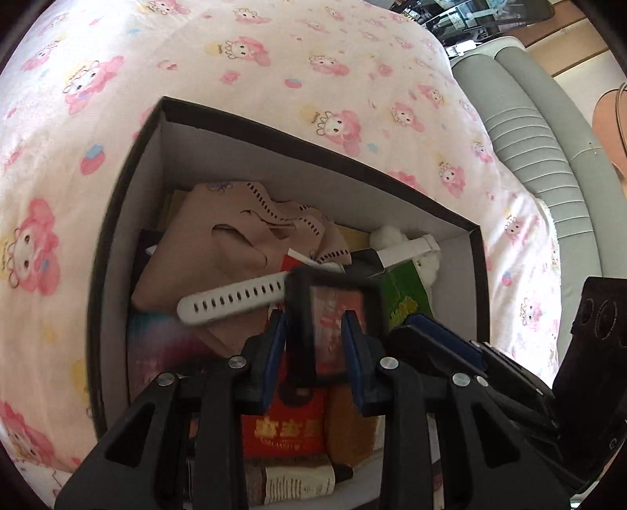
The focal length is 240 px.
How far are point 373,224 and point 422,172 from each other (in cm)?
22.0

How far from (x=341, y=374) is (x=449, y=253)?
0.669ft

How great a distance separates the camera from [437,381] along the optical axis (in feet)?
0.221

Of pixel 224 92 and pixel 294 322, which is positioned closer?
pixel 294 322

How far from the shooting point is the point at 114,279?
0.270 feet

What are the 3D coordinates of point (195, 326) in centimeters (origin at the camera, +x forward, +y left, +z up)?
(10.9, 6.0, -3.6)

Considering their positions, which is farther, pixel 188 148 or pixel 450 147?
pixel 450 147

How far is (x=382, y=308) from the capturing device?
156 mm

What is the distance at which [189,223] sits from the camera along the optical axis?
123 mm

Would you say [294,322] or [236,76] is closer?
[294,322]

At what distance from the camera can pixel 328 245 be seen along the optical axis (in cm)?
16.7

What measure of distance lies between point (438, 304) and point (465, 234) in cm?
8.8

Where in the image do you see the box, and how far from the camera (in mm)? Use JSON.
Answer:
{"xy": [118, 219], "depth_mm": 77}

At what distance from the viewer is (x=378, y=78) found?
0.395 m

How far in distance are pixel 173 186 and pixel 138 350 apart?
11.9cm

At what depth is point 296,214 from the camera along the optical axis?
0.173m

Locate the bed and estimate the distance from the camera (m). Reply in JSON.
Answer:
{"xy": [274, 57], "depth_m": 0.272}

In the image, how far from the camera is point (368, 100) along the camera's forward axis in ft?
1.128

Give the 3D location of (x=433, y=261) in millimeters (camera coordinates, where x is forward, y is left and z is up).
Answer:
(230, -125, -6)
